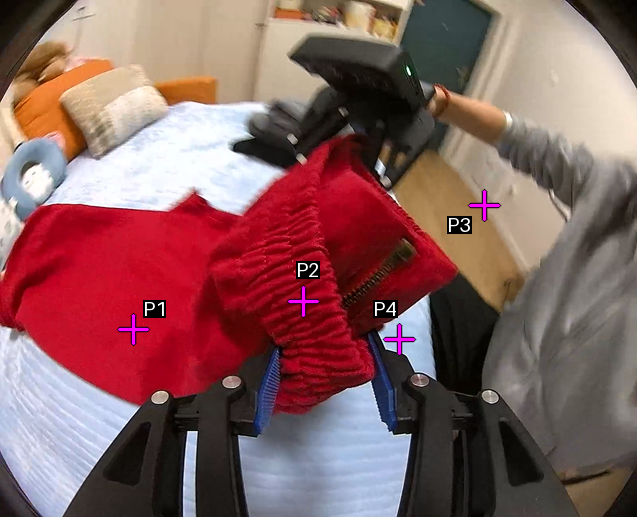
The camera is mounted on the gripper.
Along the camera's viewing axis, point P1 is 22.5 centimetres out.
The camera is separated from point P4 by 34.1 centimetres.
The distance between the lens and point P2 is 9.5 centimetres.
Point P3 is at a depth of 176.0 centimetres.
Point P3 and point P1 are 236.9 centimetres apart.
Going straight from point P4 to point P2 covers 29.0 centimetres.
